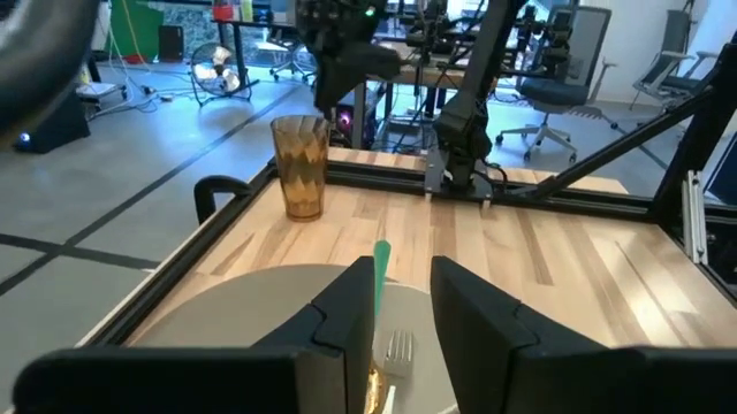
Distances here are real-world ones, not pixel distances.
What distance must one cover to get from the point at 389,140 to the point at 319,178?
7.174ft

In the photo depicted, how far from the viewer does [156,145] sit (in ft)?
9.625

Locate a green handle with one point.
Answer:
(382, 267)

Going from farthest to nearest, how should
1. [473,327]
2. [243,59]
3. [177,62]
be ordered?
[177,62]
[243,59]
[473,327]

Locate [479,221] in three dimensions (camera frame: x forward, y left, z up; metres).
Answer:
(0.649, -0.189, -0.019)

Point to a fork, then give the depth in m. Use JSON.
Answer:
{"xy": [399, 352], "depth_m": 0.394}

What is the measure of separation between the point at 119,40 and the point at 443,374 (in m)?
5.320

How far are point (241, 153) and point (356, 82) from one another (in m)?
2.631

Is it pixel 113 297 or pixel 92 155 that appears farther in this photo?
pixel 92 155

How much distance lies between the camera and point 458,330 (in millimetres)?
82

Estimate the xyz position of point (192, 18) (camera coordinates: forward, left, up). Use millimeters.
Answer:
(4304, 2074, 2235)

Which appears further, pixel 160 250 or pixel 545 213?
pixel 160 250

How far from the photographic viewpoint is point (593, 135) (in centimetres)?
343.7

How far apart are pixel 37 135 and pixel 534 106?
371.5 cm

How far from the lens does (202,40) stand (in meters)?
4.402

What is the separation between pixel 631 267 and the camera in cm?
56.0

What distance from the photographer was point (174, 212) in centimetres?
213.9

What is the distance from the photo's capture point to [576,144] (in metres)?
3.212

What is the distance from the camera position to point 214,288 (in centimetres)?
47.6
